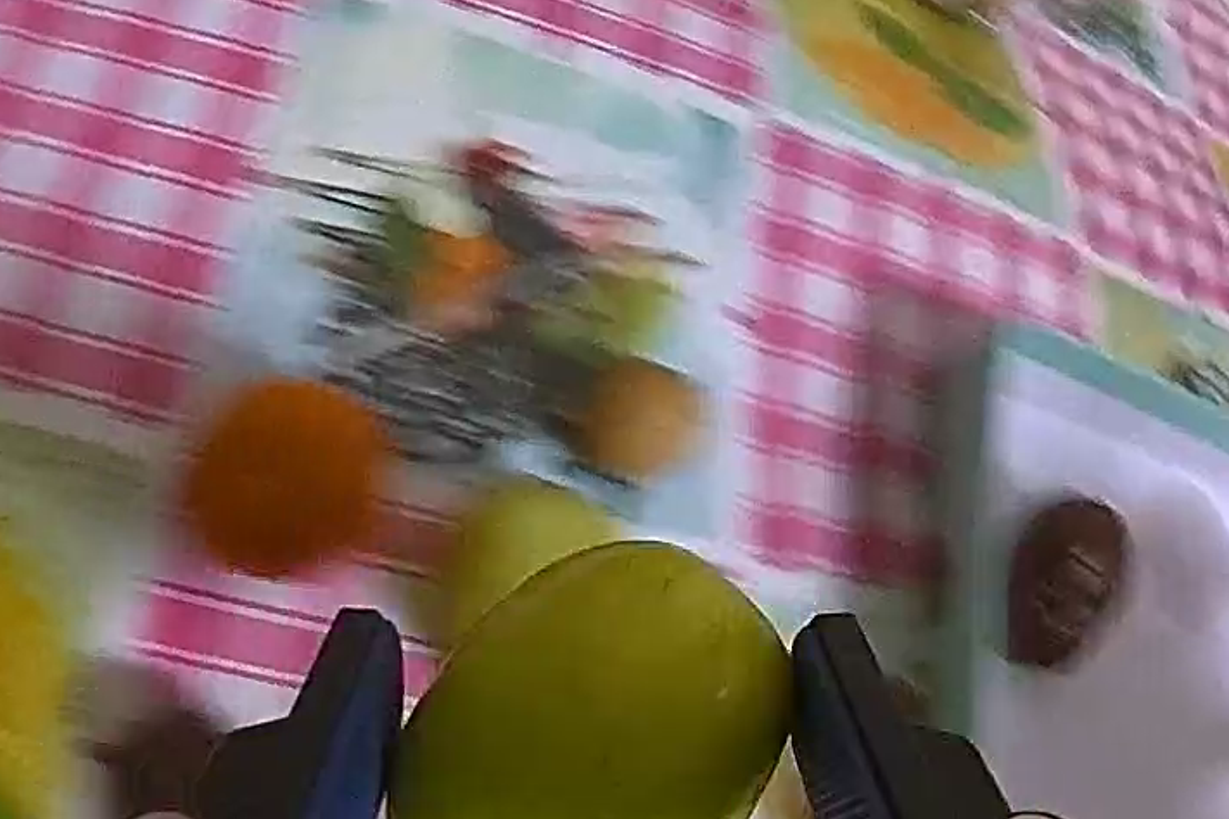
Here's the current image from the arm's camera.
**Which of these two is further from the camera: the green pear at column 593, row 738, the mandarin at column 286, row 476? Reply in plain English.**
My answer is the mandarin.

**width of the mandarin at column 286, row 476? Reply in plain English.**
Around 3.6 cm, I'd say.

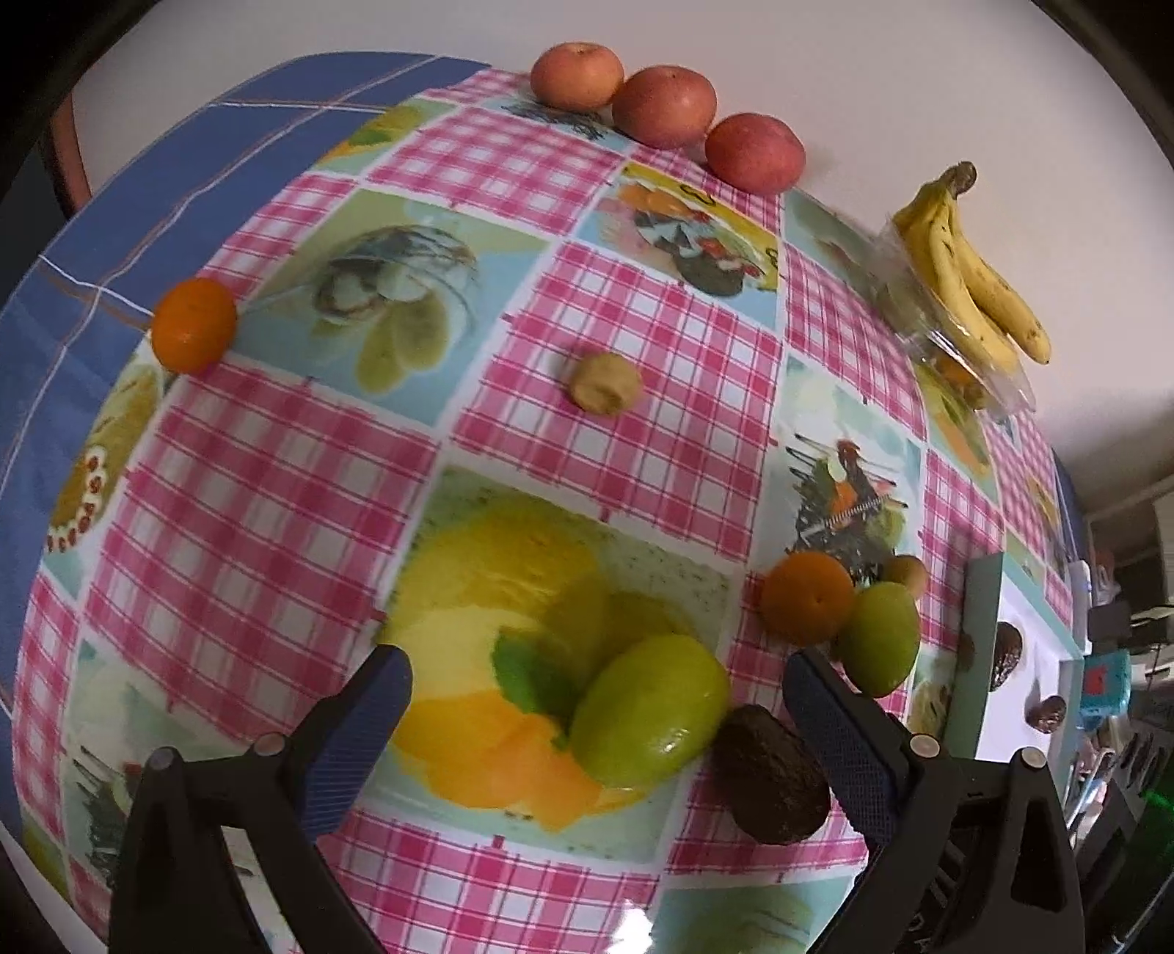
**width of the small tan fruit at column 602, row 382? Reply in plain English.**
Around 2.7 cm, I'd say.

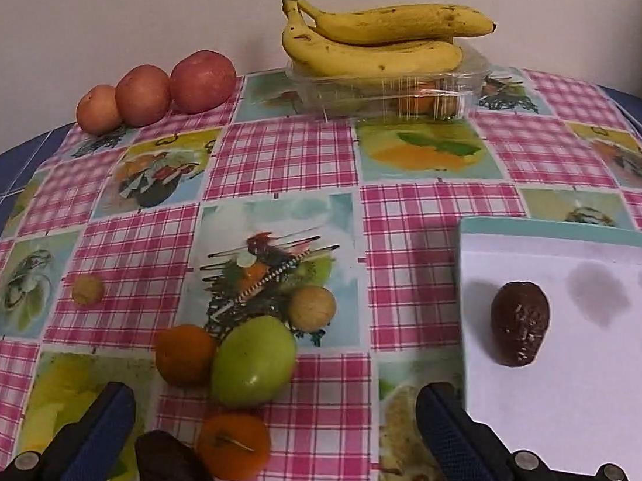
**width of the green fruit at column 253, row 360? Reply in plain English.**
Around 4.0 cm, I'd say.

